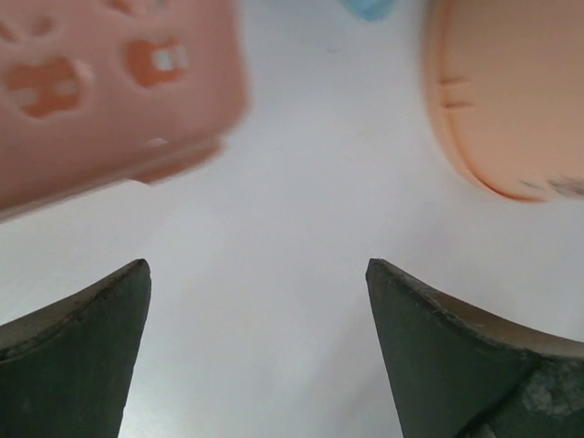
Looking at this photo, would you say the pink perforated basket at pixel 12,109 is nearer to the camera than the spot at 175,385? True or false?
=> True
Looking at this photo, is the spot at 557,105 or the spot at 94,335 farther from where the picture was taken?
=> The spot at 557,105
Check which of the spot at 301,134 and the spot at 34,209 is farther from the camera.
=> The spot at 301,134
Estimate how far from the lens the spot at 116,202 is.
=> 0.226 meters
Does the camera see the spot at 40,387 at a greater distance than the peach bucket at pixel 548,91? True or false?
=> False
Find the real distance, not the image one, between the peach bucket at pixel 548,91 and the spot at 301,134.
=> 0.146 meters
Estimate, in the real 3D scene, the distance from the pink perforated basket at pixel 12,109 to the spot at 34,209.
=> 0.054 meters
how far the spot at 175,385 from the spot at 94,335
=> 0.187 meters
